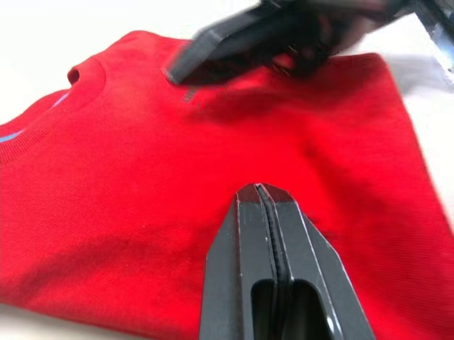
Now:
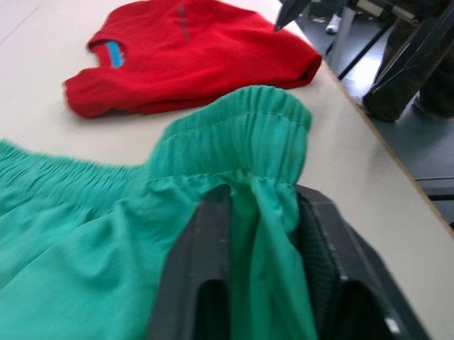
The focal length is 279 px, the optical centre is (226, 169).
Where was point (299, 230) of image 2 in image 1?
on the gripper
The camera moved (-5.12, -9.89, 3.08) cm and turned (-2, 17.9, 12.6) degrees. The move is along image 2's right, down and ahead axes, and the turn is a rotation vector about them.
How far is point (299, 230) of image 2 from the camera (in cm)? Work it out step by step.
Match in image 1: it moves with the camera, so can't triangulate
Depth ≈ 7.6 cm
